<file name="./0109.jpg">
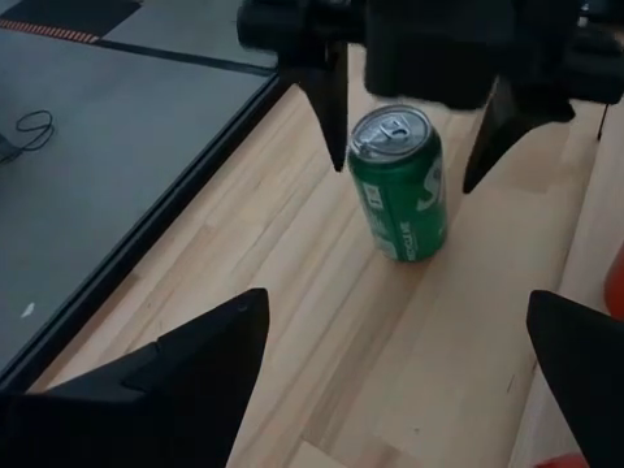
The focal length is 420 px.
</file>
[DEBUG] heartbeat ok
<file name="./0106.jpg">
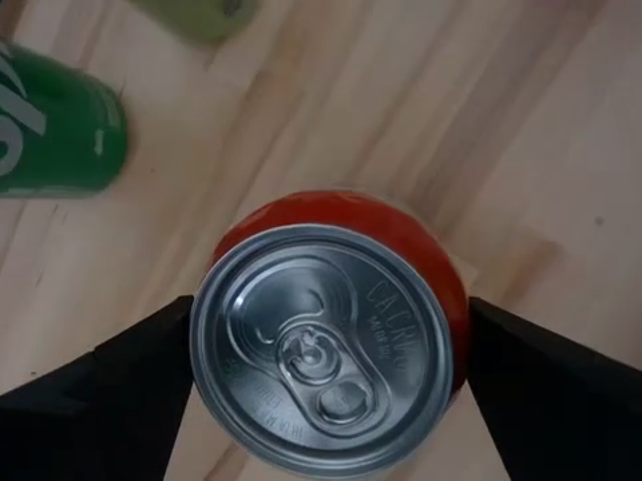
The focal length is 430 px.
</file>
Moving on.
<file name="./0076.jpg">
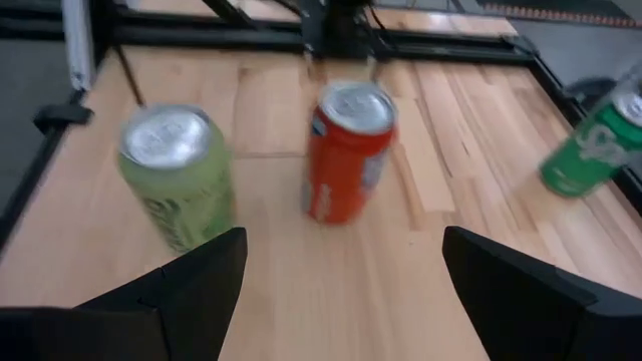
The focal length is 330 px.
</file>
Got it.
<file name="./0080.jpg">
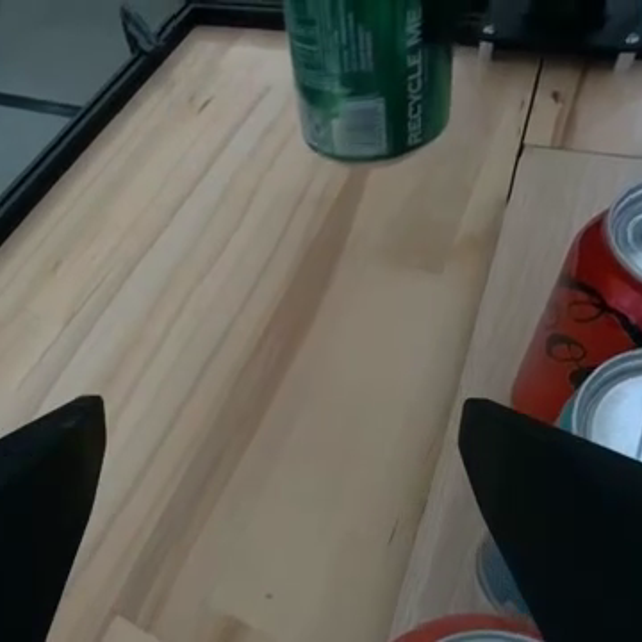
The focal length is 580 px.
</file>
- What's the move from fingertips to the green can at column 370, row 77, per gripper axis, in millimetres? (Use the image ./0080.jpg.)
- 44 mm right, 71 mm up and 158 mm forward
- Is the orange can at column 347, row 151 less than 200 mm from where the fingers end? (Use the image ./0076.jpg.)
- Yep
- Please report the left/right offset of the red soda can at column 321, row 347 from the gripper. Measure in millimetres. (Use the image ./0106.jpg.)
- 4 mm left
